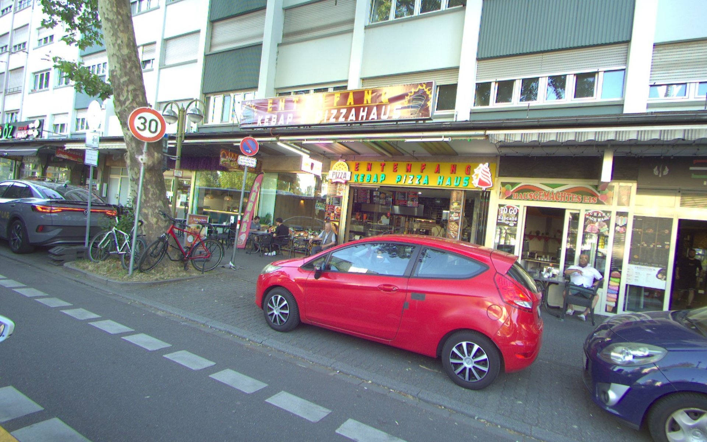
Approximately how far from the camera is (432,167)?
992 cm

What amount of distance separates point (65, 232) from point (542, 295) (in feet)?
30.9

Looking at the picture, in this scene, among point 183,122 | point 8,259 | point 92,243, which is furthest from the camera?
point 183,122

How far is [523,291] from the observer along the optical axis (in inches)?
146

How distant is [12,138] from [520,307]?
26.5m

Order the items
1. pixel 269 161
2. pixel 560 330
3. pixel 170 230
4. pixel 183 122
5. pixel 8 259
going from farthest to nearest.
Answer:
pixel 269 161 → pixel 183 122 → pixel 8 259 → pixel 170 230 → pixel 560 330

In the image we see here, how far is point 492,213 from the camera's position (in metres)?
9.12

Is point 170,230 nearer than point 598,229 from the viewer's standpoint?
Yes

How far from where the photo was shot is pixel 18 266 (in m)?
7.11

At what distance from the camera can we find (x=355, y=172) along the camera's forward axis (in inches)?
438

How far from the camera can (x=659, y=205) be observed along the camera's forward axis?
8.09 metres

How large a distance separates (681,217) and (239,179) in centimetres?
1629

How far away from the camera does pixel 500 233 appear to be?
902 cm

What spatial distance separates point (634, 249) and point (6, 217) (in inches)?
559

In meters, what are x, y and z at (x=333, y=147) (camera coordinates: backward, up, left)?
(-10.73, 2.36, 0.63)

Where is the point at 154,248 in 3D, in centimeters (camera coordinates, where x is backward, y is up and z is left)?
(-725, -33, 400)

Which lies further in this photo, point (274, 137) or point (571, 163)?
point (274, 137)

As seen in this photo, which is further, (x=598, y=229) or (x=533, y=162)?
(x=533, y=162)

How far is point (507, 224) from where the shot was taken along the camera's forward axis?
8957 mm

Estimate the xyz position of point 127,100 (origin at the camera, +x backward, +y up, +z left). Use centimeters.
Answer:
(-674, 233, 422)

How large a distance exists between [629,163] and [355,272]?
6.98 meters

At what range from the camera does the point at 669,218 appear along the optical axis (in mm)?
7991

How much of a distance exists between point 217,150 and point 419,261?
11.1m
